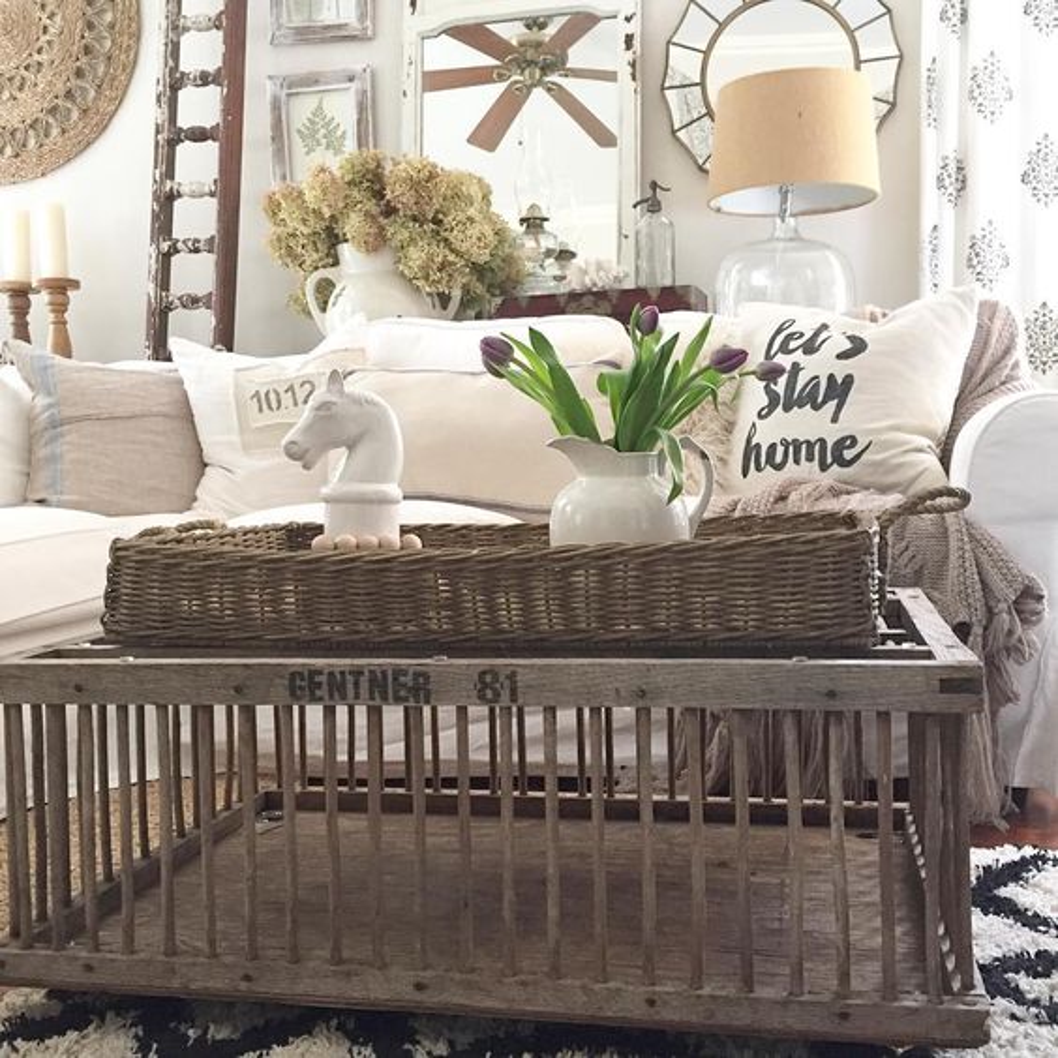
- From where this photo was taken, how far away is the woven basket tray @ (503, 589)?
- 6.2ft.
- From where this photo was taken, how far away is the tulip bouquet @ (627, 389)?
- 6.6ft.
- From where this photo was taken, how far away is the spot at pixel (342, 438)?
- 6.9ft.
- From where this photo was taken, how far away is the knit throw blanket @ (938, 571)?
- 8.3ft.
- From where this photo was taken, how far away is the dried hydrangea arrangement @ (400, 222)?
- 11.9ft.
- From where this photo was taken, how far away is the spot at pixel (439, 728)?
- 8.7ft.
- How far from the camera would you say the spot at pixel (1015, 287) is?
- 12.0ft.
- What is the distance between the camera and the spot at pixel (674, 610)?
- 6.1ft.
